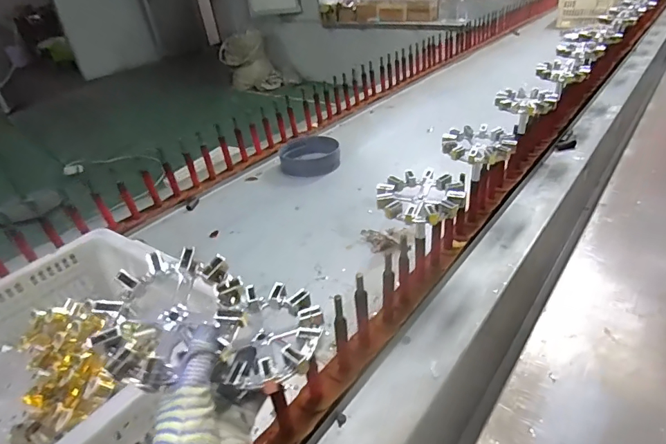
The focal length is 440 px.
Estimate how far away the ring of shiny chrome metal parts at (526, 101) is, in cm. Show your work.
Edge pixels: (494, 100), (557, 103)
Real size: about 13.7 cm
Size in pixels = sqrt((557 - 494)^2 + (103 - 100)^2) = 63 px
Distance from the camera = focal length * real size / size in pixels = 440 * 13.7 / 63 = 95.7 cm
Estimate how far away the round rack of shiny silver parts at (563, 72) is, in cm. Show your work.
Edge pixels: (535, 73), (591, 70)
Real size: about 14.1 cm
Size in pixels = sqrt((591 - 535)^2 + (73 - 70)^2) = 56 px
Distance from the camera = focal length * real size / size in pixels = 440 * 14.1 / 56 = 110.8 cm
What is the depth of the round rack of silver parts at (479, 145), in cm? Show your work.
Edge pixels: (441, 142), (516, 145)
Real size: about 13.4 cm
Size in pixels = sqrt((516 - 441)^2 + (145 - 142)^2) = 75 px
Distance from the camera = focal length * real size / size in pixels = 440 * 13.4 / 75 = 78.6 cm
